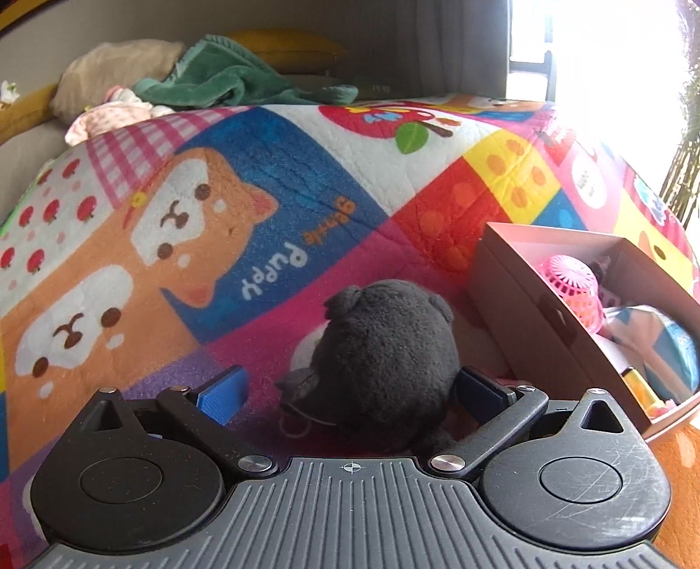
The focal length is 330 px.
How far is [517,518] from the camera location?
0.042m

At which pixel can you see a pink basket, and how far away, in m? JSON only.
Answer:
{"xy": [573, 289], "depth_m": 0.199}

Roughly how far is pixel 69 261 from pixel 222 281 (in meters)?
0.184

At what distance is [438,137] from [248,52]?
630 mm

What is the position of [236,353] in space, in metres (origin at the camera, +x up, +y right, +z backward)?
(-0.043, -0.077, -0.208)

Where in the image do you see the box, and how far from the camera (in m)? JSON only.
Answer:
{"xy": [525, 315], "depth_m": 0.192}

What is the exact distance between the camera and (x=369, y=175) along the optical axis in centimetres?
28.2

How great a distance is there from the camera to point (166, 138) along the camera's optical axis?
11.19 inches

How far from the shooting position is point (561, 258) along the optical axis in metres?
0.217

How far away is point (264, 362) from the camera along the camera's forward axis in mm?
204

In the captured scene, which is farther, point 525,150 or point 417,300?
point 525,150

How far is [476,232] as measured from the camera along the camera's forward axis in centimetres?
29.1

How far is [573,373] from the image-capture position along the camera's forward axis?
14.3cm

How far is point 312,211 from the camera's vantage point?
281 millimetres

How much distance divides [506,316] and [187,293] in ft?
0.817

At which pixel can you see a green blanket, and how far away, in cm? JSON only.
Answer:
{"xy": [228, 83], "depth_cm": 57.9}

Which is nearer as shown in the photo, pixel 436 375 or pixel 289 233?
pixel 436 375

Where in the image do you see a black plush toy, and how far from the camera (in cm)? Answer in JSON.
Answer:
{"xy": [385, 355], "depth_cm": 13.2}

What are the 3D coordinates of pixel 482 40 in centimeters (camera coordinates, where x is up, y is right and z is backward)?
(51.1, 26.8, -49.1)

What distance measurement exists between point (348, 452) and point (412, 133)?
0.276 metres

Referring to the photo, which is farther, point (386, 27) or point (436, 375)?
point (386, 27)
